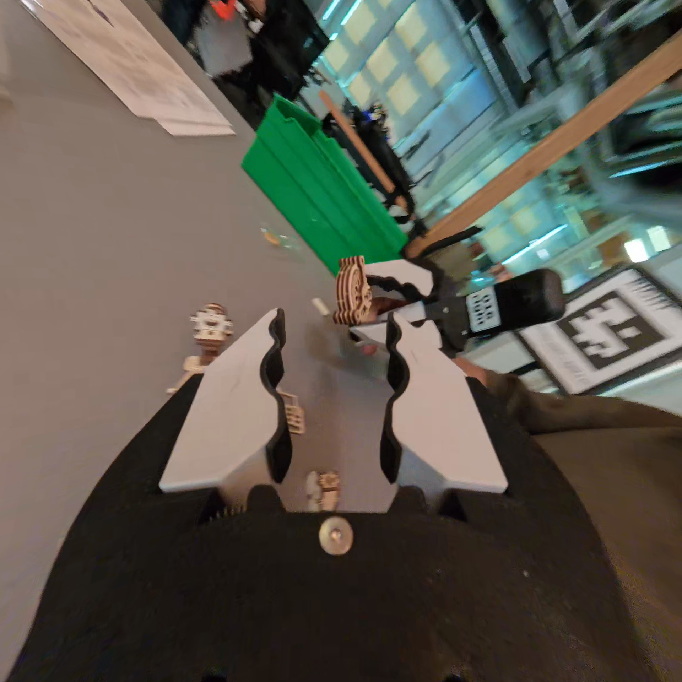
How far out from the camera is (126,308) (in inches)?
7.20

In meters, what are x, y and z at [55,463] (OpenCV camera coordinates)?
(-0.124, 0.053, 0.124)

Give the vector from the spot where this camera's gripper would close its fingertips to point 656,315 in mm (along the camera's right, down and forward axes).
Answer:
(713, -42, 494)

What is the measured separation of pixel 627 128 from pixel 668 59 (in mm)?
1006

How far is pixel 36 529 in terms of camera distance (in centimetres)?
11.1

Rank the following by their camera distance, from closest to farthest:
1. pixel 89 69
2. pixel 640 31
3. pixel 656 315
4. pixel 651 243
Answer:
pixel 89 69 → pixel 656 315 → pixel 640 31 → pixel 651 243

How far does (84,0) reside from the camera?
0.336 metres

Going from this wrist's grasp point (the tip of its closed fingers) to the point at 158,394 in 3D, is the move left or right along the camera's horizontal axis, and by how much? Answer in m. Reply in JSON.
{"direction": "left", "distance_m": 0.109}

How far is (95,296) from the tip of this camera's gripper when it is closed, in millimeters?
150

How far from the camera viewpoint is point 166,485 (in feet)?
0.202

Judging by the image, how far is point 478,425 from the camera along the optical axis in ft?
0.248

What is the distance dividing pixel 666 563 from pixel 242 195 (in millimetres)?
555

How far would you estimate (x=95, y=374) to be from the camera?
0.499 feet

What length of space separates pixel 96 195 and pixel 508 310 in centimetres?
34.3

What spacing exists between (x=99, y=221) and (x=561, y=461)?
1.624 feet

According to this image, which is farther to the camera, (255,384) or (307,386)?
(307,386)

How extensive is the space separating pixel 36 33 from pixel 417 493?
0.455 metres

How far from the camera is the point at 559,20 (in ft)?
9.547

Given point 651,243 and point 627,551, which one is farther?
point 651,243

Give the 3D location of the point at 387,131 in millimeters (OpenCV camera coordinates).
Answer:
(385, -1730, 2360)

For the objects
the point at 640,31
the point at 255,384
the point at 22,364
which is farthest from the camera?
the point at 640,31

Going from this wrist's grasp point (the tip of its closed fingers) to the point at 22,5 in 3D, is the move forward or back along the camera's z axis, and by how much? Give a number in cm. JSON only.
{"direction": "forward", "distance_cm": 10.3}

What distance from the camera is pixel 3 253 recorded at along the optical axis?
0.150 m

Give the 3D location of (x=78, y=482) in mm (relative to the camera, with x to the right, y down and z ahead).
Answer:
(-116, 62, 126)

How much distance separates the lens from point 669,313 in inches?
25.02

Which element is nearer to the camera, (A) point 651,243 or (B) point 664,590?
(B) point 664,590

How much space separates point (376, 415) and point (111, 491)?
306 millimetres
